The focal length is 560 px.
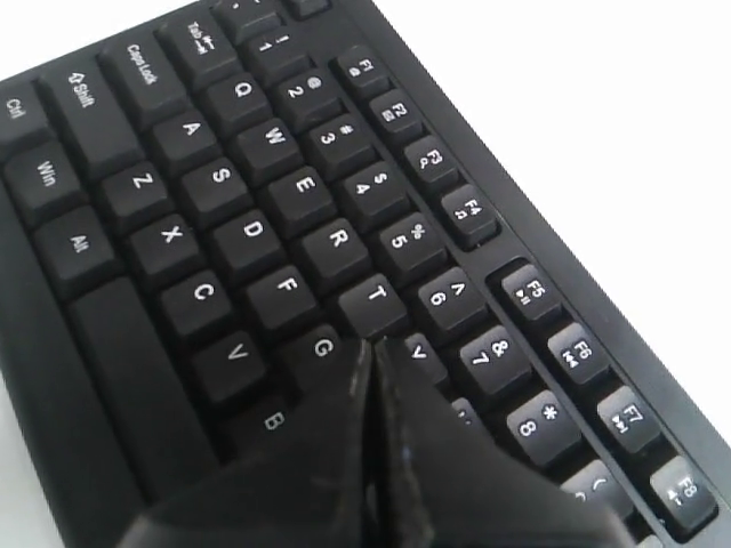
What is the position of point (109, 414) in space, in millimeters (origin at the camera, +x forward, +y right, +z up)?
(136, -61, -39)

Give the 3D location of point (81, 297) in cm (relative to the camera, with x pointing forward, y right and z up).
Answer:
(14.4, -7.2, -1.2)

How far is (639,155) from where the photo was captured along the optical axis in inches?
7.82

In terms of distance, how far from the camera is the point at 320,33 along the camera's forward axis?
0.18m

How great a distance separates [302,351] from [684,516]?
3.81 inches

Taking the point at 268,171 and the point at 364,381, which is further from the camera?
the point at 268,171

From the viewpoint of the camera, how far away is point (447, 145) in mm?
168

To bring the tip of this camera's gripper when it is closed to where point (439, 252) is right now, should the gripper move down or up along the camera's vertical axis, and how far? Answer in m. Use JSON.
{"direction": "up", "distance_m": 0.033}

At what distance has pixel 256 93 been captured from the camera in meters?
0.17

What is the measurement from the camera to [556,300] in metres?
0.15

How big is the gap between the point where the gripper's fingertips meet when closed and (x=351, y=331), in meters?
0.03

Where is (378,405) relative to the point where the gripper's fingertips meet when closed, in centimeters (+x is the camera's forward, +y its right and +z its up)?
(-2.2, 0.1, 0.7)

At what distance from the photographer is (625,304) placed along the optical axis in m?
0.18

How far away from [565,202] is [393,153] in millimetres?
64

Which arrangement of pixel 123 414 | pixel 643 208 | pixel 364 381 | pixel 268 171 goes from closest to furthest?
pixel 364 381 < pixel 123 414 < pixel 268 171 < pixel 643 208

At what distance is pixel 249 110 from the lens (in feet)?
0.55

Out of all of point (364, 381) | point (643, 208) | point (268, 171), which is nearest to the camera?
point (364, 381)

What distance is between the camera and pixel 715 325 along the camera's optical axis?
6.92 inches

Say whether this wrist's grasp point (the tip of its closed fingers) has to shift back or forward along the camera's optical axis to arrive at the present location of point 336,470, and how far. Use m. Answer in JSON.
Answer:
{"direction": "back", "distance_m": 0.054}

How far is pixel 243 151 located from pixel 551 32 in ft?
0.44

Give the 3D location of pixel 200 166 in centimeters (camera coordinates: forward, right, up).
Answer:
(16.0, -4.7, 2.4)

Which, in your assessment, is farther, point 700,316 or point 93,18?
point 93,18

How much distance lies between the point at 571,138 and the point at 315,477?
0.555ft

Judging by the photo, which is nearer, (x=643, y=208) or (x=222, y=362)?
(x=222, y=362)

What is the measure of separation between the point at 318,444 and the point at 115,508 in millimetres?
82

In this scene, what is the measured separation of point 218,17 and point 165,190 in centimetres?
6.4

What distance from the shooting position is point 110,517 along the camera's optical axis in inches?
5.05
